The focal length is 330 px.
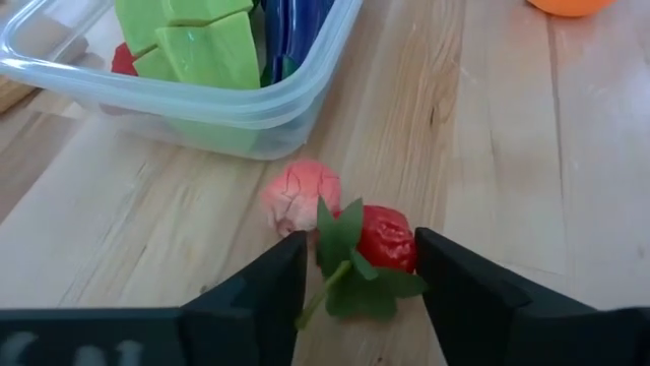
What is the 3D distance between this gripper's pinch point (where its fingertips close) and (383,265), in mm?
15

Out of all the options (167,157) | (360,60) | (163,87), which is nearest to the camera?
(163,87)

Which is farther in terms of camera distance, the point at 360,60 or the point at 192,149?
the point at 360,60

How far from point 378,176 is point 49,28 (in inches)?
5.41

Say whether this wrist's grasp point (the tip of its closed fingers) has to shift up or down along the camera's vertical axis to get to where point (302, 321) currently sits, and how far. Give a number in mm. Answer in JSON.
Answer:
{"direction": "down", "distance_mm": 21}

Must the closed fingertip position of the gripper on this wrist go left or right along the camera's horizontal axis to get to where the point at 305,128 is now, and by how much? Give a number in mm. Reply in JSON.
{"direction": "left", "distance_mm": 19}

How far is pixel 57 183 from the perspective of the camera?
0.144m

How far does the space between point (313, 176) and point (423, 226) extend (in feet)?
0.152

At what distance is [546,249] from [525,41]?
11.8 centimetres

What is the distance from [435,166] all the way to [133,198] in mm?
128

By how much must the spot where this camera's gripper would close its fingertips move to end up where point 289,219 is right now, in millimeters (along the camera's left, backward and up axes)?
(23, -1, 8)

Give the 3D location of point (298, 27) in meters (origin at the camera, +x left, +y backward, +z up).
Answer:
(0.013, -0.138, 0.067)

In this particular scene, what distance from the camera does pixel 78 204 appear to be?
138mm

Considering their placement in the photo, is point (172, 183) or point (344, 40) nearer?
point (344, 40)

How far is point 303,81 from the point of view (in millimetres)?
92

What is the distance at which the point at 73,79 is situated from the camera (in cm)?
10.1

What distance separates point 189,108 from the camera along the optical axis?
0.094m

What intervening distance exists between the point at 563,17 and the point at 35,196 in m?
0.279

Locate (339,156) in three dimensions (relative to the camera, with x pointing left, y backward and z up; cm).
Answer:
(-0.5, -14.3, 1.3)

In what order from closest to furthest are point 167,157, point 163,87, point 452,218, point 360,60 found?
point 163,87, point 452,218, point 167,157, point 360,60

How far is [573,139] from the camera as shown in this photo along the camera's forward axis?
14.1 cm

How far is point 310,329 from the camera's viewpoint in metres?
0.109

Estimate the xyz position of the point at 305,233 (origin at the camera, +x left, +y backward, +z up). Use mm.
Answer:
(7, -106, -15)

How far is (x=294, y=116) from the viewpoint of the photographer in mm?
97

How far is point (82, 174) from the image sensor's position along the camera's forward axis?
0.480ft

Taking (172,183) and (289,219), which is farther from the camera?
(172,183)

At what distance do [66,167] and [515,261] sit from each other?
19.2 cm
